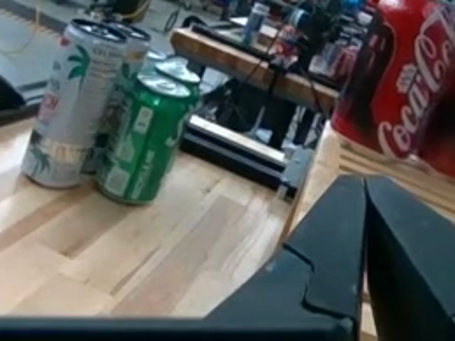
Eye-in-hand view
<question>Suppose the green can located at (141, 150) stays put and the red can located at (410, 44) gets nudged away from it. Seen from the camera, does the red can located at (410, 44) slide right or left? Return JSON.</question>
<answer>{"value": "right"}</answer>
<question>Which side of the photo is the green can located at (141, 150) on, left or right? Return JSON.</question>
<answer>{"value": "left"}</answer>
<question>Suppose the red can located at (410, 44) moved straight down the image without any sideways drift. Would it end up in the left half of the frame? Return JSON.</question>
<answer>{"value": "no"}</answer>
